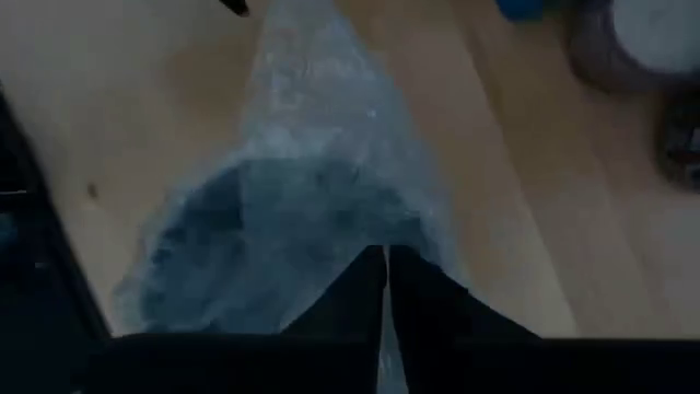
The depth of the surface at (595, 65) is 18 cm.
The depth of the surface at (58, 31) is 20 cm.
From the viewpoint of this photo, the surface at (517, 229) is 19 cm away.
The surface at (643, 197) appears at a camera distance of 19 cm.
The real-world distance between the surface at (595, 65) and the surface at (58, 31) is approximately 29 cm.
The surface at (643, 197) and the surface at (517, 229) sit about 7 cm from each other.
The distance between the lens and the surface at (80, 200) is 20 cm.
